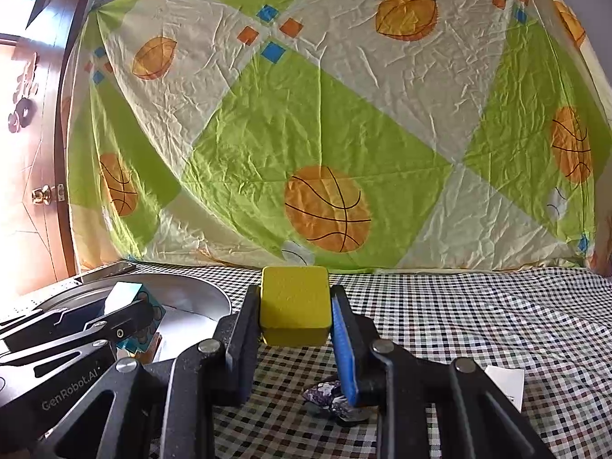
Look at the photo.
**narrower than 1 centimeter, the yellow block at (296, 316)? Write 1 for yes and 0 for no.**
0

